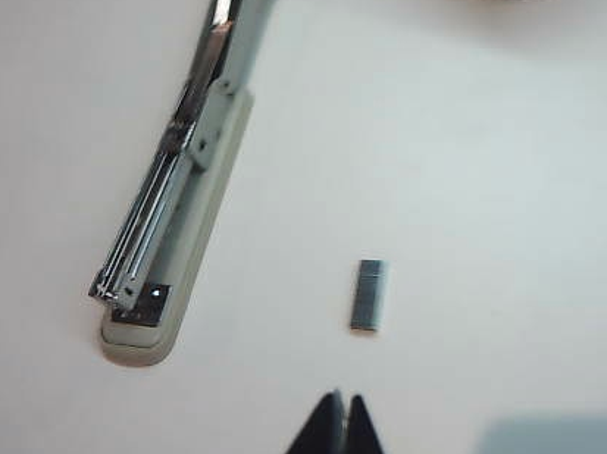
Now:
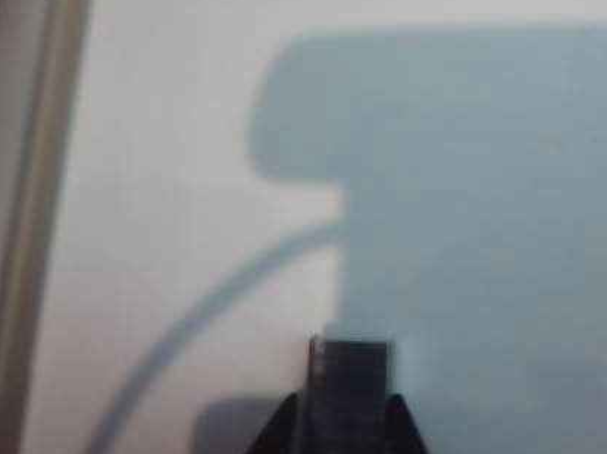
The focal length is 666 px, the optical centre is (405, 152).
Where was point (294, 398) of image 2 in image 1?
on the gripper
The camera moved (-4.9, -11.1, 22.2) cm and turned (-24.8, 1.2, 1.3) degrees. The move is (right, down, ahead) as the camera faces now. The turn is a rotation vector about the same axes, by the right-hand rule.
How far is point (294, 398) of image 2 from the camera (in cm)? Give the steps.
In image 1: it moves with the camera, so can't triangulate
Estimated depth ~ 9.2 cm
